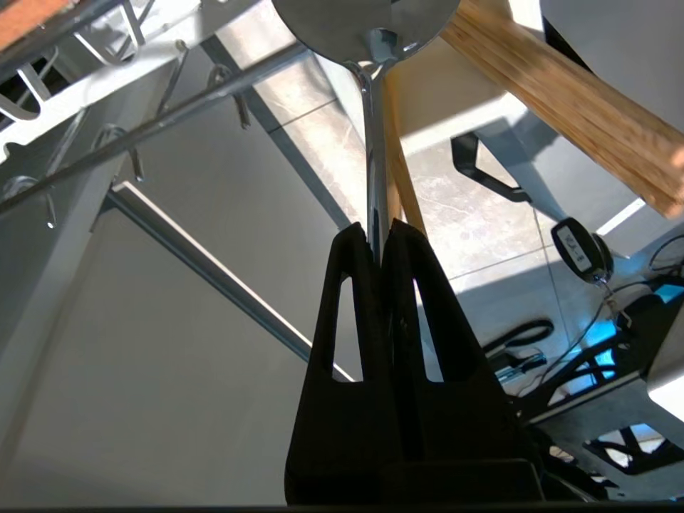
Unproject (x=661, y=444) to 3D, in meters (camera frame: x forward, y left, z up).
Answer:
(0.339, -0.237, -0.139)

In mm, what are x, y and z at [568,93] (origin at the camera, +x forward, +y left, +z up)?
(153, -75, 54)

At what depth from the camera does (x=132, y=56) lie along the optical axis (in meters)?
0.247

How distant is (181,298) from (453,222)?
72.5 cm

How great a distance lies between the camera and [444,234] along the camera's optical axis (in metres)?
1.076

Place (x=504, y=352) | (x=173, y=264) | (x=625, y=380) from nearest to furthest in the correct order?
(x=625, y=380)
(x=173, y=264)
(x=504, y=352)

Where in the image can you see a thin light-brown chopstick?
[400,187]

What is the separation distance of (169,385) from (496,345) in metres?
1.228

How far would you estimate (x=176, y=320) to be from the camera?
447 mm

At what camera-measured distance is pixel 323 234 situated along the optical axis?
2.920ft

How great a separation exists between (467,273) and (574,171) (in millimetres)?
565

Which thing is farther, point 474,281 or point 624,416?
point 474,281

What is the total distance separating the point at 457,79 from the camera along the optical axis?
20.5 centimetres

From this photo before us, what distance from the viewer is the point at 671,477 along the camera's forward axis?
35.5 centimetres

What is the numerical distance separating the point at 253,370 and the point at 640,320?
38.5 cm

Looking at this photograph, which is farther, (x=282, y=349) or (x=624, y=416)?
(x=282, y=349)

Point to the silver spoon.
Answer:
(371, 142)

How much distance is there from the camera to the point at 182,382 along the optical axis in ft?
1.400

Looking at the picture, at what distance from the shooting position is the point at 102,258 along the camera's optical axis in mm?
391
